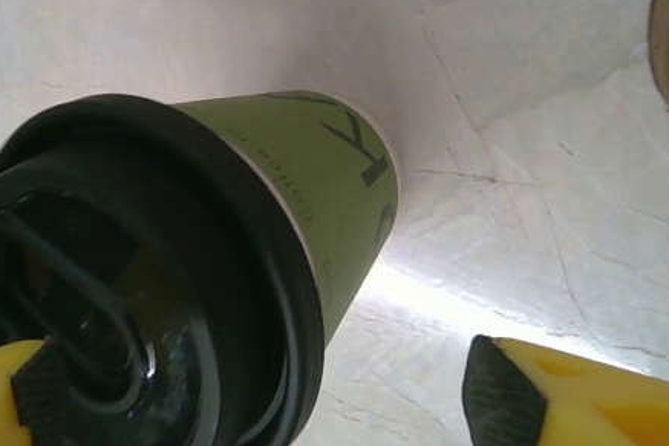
Question: how far do I still have to push forward to be even with the lid near (126, 296)
Report lengths in centimeters.
Answer: approx. 1.6 cm

Question: hmm, the lid near (126, 296)... left of my hand or right?
Answer: left

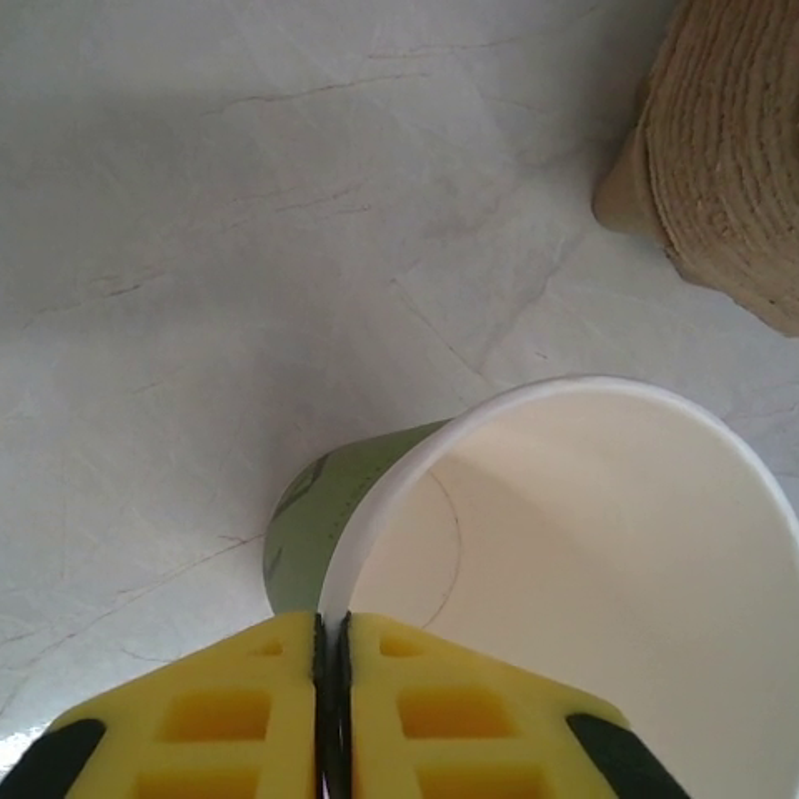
Question: how far do I still have to push forward to be even with the empty cup near (585, 550)
Report lengths in centimeters.
Answer: approx. 4.7 cm

Question: hmm, the empty cup near (585, 550)... left of my hand or right?
Answer: right

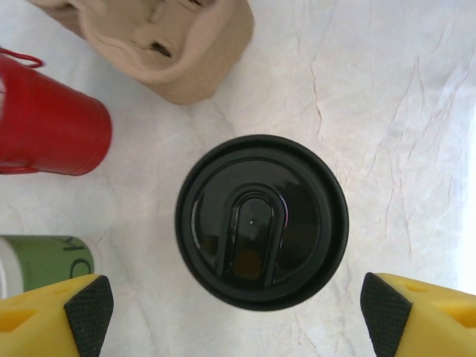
Question: how far do I still have to push forward to be even with the upright coffee cup near (261, 222)
Report lengths in centimeters.
Answer: approx. 4.9 cm

Question: hmm, the upright coffee cup near (261, 222)... left of my hand or right?
Answer: right

